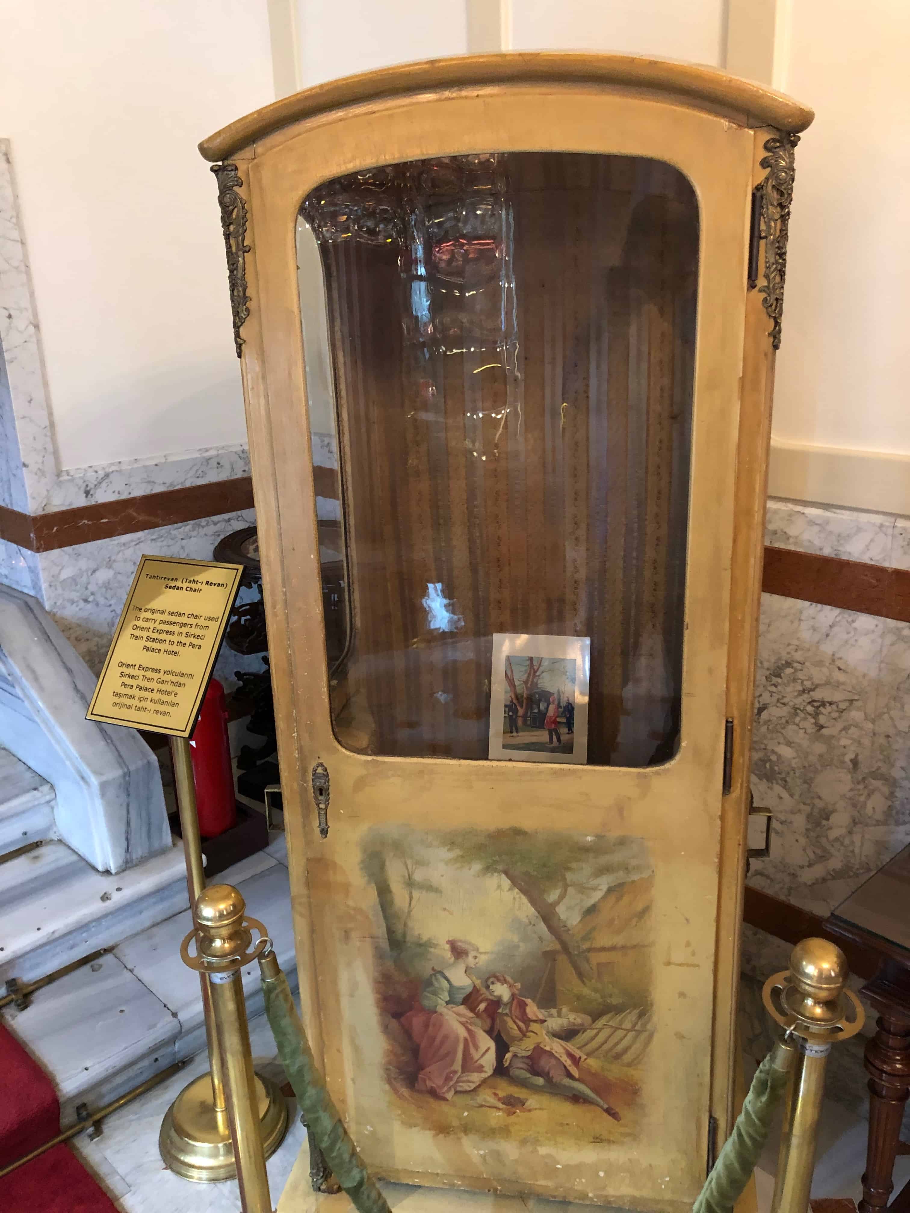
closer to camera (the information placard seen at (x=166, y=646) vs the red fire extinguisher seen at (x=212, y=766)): the information placard
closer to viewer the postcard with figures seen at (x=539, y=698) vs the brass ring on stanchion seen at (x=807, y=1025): the brass ring on stanchion
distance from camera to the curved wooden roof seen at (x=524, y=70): 131 cm
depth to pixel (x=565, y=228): 155 cm
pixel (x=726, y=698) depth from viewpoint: 147 cm
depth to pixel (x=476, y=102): 133 cm
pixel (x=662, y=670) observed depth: 159 cm
